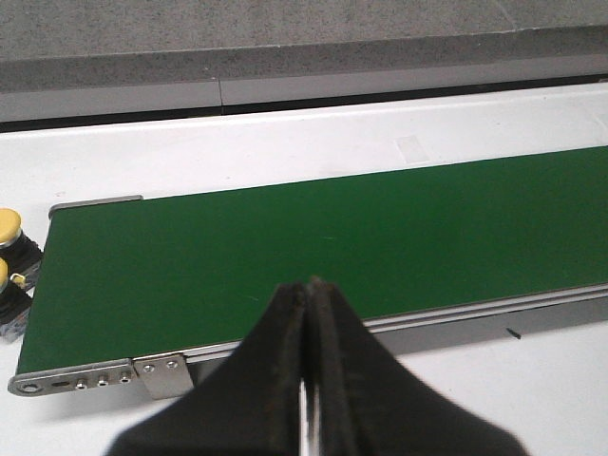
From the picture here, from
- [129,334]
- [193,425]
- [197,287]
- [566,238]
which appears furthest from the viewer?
[566,238]

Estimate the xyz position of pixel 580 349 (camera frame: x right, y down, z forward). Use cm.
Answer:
(24.0, 12.4, 40.9)

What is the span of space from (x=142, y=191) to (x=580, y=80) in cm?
62.1

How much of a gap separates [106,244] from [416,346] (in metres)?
0.28

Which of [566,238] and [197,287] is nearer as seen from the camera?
[197,287]

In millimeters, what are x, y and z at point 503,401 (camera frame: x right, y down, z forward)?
(159, 156, 378)

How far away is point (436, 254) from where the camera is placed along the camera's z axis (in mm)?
387

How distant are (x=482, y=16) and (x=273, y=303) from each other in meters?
0.61

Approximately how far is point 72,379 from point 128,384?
7.0 centimetres

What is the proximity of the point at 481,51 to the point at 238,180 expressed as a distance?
13.76 inches

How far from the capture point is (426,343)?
0.41 metres

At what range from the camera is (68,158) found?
1.804 feet

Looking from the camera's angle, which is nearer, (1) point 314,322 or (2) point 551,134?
(1) point 314,322

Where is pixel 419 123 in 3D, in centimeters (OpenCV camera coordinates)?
(15.0, -11.0, 61.1)

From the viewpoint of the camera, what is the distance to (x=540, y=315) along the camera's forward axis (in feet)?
1.41

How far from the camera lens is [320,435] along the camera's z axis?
0.08 meters

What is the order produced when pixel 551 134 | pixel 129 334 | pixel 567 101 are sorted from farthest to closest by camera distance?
pixel 567 101 → pixel 551 134 → pixel 129 334

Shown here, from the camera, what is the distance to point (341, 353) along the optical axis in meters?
0.08

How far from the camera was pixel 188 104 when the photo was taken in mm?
597

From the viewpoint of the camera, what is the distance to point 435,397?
6.9 centimetres

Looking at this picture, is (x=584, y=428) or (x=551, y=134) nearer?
(x=584, y=428)

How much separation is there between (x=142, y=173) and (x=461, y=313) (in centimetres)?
37.4

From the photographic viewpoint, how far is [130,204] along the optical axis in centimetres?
41.5
